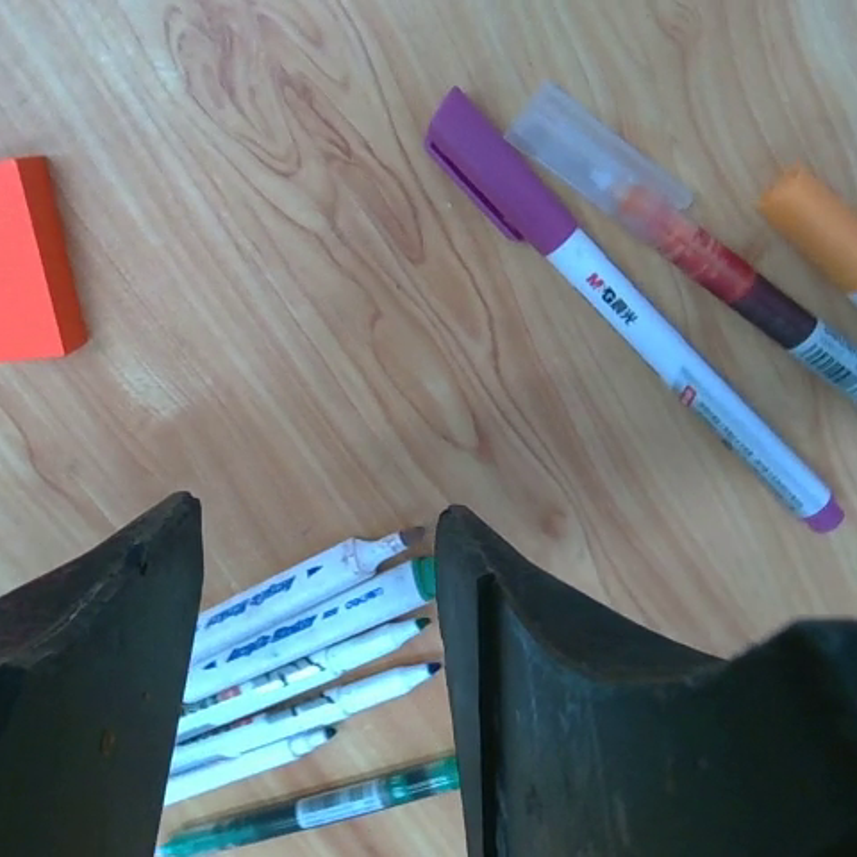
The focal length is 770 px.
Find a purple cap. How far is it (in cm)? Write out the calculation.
Pixel: (472, 150)
Opposite edges: (436, 112), (558, 244)
Span in the image = √((558 − 436)² + (244 − 112)²) = 180 px
True span ≈ 4.0 cm
Depth = focal length × true span ÷ span in the image = 770 × 4.0 ÷ 180 = 17.1 cm
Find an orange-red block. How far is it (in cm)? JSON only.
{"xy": [4, 231], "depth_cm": 18.9}
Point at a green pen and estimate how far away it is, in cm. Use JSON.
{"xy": [304, 813], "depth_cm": 25.1}
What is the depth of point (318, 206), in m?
0.19
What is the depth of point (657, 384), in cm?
19.2
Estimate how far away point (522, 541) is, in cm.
21.3
